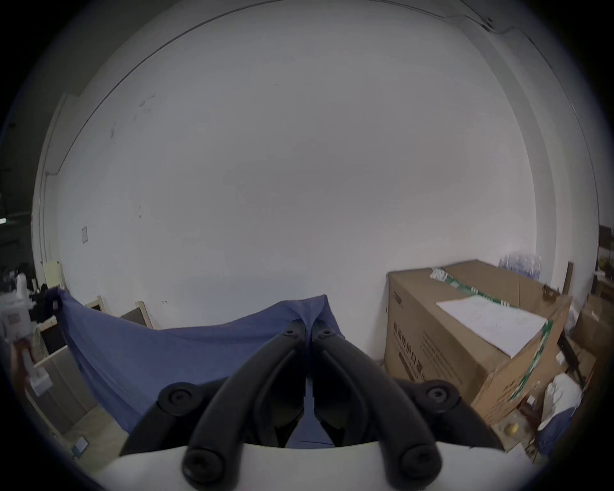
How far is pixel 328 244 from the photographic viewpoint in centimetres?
76.3

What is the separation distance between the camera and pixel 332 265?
0.78 metres

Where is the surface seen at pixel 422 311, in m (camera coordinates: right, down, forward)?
(0.332, 0.188, 0.435)

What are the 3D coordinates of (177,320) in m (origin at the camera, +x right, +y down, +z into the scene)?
(-0.803, 0.465, 0.889)

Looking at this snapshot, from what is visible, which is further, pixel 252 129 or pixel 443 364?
pixel 252 129

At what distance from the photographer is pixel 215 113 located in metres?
0.70

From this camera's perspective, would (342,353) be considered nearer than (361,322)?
Yes

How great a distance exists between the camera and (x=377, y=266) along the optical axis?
2.495 feet

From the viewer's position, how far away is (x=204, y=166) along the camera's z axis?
74.9 centimetres

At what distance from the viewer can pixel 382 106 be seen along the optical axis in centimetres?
64.0

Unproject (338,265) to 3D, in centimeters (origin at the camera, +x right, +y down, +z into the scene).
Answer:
(13.8, 8.4, 77.3)

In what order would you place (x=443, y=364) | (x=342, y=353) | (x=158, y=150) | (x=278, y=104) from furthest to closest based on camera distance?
1. (x=158, y=150)
2. (x=278, y=104)
3. (x=443, y=364)
4. (x=342, y=353)

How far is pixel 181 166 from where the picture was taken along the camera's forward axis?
756 mm

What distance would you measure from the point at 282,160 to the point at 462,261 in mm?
1004

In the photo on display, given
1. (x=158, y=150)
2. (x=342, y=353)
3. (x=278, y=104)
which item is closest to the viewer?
(x=342, y=353)

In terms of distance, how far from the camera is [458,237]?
69.8cm

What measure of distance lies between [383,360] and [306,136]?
3.815ft

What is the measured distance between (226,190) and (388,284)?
2.810 ft

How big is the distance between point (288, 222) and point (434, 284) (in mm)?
630

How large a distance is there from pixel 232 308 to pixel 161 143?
1054 millimetres

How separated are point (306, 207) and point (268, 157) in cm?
28.1

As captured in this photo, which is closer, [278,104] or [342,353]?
[342,353]

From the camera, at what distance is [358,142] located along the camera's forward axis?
686mm
